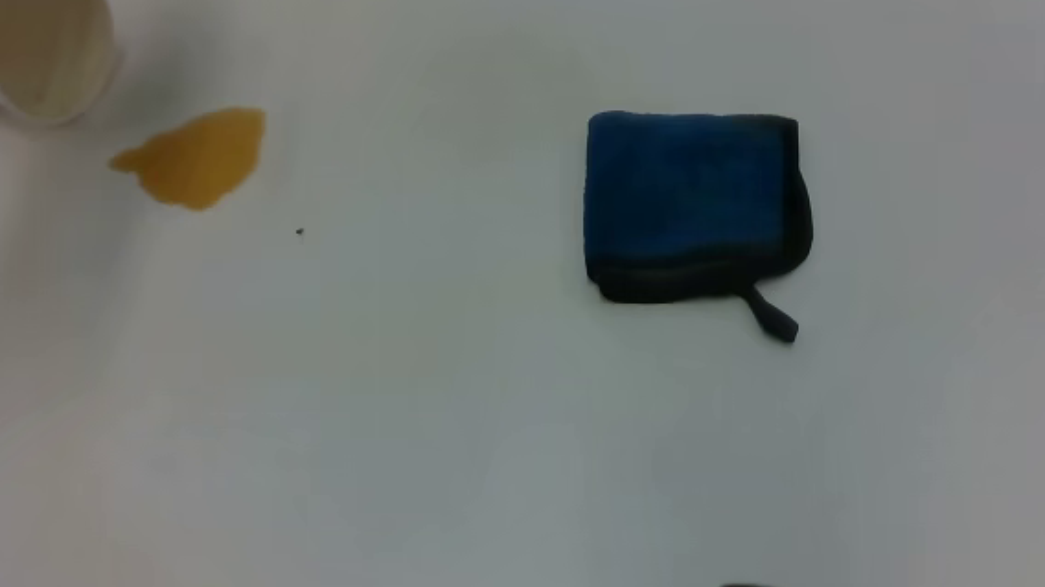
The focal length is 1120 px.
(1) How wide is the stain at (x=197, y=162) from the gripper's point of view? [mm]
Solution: 71 millimetres
